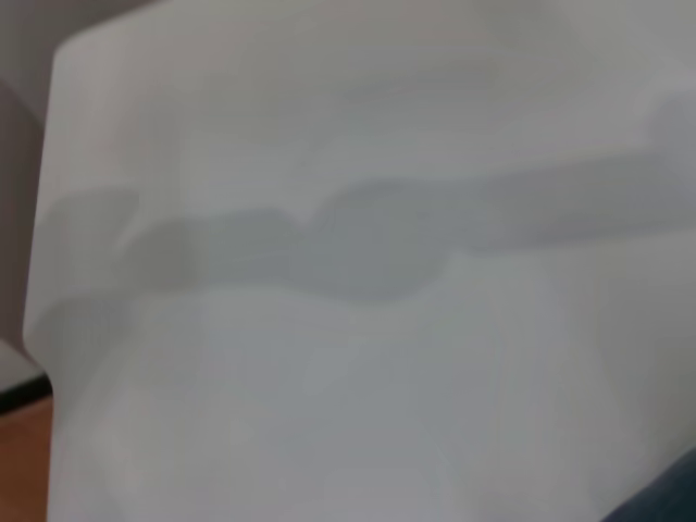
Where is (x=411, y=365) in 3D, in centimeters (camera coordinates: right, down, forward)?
(2.7, 5.0, 31.8)

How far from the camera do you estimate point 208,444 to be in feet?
1.06

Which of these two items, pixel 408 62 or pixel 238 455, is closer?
pixel 238 455

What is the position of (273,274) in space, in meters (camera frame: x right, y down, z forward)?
(-0.048, 0.007, 0.384)

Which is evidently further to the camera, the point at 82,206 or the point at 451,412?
the point at 82,206

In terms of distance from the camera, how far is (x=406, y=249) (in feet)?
1.21

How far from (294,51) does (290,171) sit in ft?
0.49

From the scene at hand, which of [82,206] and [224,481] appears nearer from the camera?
[224,481]

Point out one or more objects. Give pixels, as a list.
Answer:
- shorts (676, 492)

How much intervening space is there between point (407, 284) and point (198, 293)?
0.418ft

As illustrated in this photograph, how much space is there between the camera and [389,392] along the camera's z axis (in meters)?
0.31

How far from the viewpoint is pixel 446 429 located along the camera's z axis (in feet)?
0.96

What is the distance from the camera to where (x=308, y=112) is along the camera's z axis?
47.7cm

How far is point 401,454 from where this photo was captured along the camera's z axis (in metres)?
0.29

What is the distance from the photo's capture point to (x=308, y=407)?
0.32 m

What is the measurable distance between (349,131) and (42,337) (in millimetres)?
236

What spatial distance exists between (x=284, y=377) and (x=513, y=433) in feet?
0.38

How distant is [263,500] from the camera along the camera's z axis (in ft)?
0.97
